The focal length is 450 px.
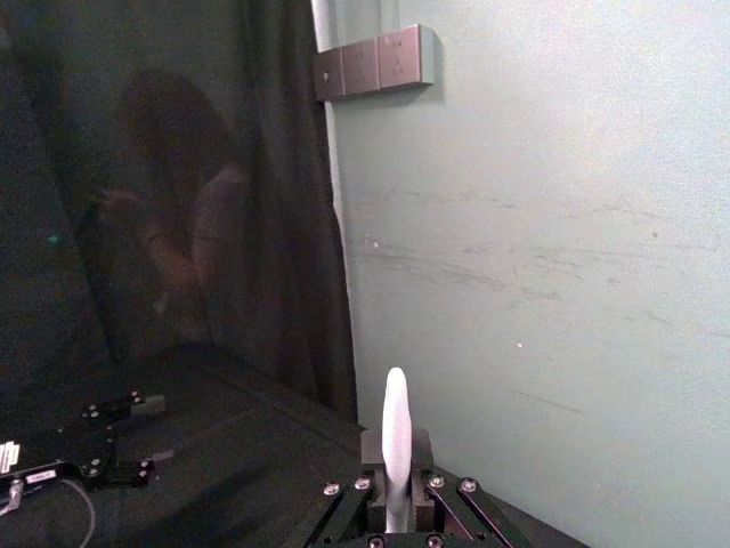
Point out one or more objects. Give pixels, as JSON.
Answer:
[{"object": "handle", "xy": [396, 426]}]

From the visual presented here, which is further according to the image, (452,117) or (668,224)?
(452,117)

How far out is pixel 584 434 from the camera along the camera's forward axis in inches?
28.80

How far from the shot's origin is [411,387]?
979 mm

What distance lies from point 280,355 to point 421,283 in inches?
15.19

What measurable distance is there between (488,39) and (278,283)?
0.625 meters

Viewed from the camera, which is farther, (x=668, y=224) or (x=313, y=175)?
(x=313, y=175)

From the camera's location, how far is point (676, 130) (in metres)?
0.549

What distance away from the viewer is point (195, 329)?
3.162 feet

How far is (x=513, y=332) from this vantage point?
30.45 inches

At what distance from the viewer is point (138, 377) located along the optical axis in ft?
2.717

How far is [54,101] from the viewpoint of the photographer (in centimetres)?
71.9

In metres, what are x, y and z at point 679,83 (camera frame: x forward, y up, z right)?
(0.536, 0.230, 0.379)

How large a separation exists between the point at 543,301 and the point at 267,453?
18.83 inches

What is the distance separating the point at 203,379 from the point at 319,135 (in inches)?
21.03

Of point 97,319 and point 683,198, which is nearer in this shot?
point 683,198

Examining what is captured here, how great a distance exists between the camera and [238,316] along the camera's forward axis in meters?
0.991

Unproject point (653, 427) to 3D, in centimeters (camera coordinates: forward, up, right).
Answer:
(65.5, -22.4, 42.5)
